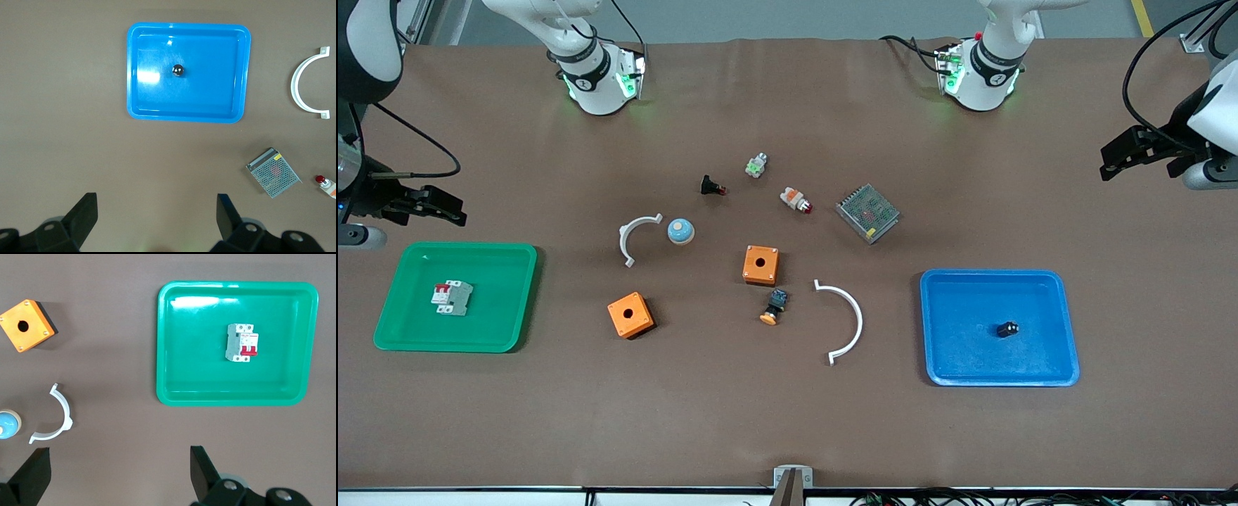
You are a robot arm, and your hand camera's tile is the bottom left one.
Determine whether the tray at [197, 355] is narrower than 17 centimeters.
Nope.

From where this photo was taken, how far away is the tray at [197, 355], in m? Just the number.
0.543

